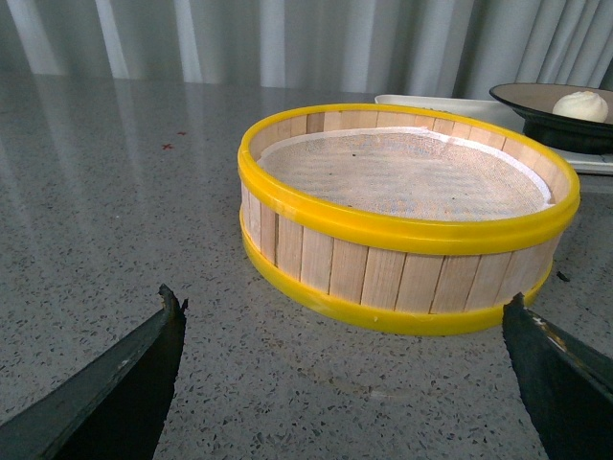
Ignoring sideways offset, the yellow-rimmed wooden steamer basket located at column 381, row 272 is ahead of the fingertips along the gripper's axis by 3 inches.
The side of the gripper that the yellow-rimmed wooden steamer basket is on is the right.
